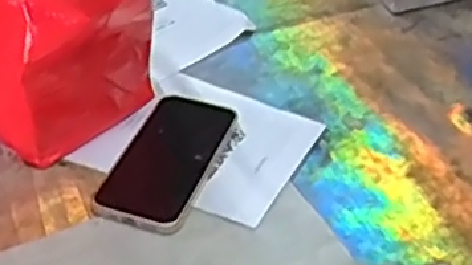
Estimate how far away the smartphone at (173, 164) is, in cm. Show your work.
Edges: (202, 101), (129, 224)
Actual size across the line of sight ≈ 11.8 cm
Size in the image = √((202 - 129)² + (224 - 101)²) = 143 px
Focal length ≈ 800 px
Depth = focal length × actual size / size in the image = 800 × 11.8 / 143 = 66.0 cm
